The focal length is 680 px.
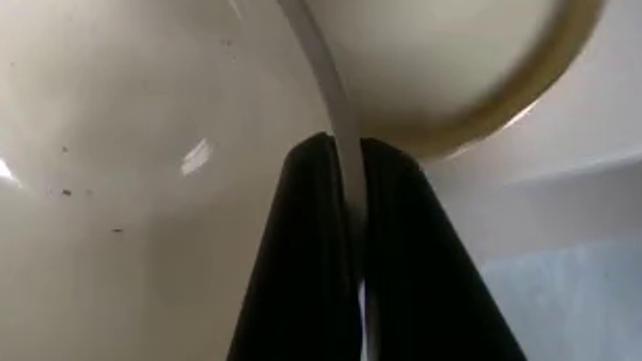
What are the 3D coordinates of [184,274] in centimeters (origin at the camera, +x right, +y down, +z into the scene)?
(-3.6, 2.5, 17.7)

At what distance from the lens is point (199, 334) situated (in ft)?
0.550

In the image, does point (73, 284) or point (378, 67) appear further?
point (378, 67)

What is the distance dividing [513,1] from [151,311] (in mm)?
168

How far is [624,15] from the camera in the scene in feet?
0.755

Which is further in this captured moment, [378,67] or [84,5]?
[378,67]

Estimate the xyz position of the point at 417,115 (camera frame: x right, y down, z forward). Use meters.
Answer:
(0.037, -0.024, 0.260)

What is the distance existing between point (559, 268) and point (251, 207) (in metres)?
0.505

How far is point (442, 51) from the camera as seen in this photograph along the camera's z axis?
25.8cm

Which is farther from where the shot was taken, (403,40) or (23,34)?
(403,40)

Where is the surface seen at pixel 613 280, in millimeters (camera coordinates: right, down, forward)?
(252, 87, 594)

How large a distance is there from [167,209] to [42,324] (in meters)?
0.044

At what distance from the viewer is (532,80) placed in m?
0.243

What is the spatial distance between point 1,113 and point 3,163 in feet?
0.047

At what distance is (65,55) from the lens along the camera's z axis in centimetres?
17.7

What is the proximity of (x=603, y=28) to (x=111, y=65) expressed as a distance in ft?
0.531

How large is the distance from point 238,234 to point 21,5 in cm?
8.2

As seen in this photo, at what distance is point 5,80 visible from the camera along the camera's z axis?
18.2cm

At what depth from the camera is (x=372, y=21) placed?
0.874 feet

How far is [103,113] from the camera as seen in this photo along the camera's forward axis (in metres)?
0.181

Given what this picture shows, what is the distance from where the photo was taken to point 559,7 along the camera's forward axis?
0.242 m
